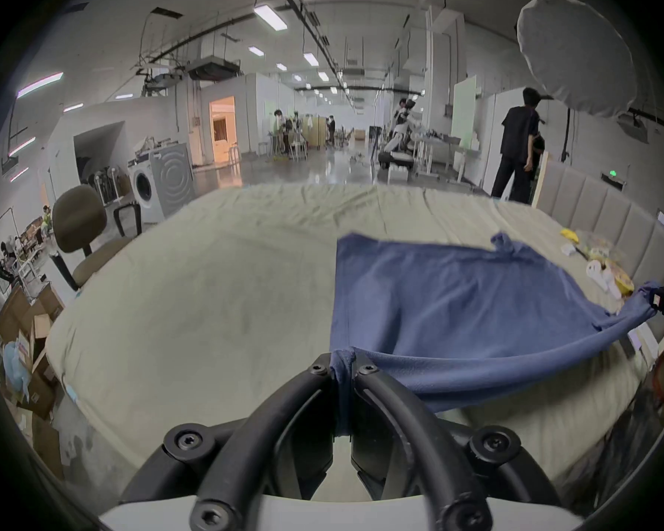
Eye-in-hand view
### What's the depth of the spot at pixel [277, 377] in this frame? [mm]
about 234 mm

### What's the depth of the spot at pixel [476, 120] in this frame? [mm]
about 2717 mm

### What's the depth of the spot at pixel [419, 291] in this frame? [mm]
about 352 mm

